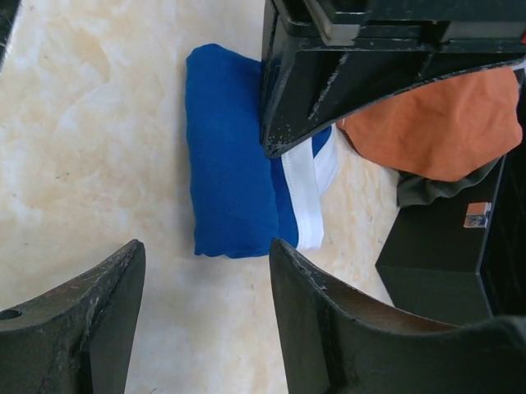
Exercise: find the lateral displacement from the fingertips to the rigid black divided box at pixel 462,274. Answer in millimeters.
Right 188 mm.
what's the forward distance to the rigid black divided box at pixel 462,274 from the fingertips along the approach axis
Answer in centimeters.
About 5 cm.
